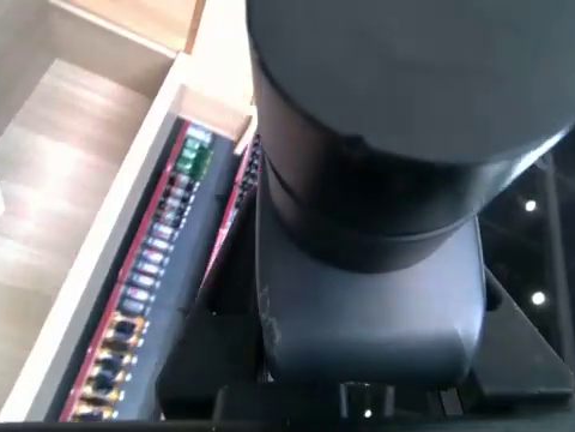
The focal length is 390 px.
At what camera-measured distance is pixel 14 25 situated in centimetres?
71.4

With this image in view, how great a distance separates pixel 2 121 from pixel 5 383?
1.520 feet

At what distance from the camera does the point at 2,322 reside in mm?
630

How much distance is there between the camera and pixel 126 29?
0.773 metres

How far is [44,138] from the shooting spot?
2.491 ft

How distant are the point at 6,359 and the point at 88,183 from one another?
0.325m

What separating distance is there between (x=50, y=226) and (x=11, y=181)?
10.7cm

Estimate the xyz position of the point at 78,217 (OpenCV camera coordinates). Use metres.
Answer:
(-0.386, 0.003, 0.730)

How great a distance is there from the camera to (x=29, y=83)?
0.785 m

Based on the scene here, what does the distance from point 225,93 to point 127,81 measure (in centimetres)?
21.1

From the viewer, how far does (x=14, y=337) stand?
2.063ft

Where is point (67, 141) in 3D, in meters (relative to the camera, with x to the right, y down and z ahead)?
(-0.431, -0.147, 0.775)

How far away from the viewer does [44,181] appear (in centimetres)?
73.1

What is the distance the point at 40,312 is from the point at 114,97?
0.458m

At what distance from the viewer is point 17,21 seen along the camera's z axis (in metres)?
0.719

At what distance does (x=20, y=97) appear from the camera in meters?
0.769

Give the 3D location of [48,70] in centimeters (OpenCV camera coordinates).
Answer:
(-49.3, -30.1, 81.3)
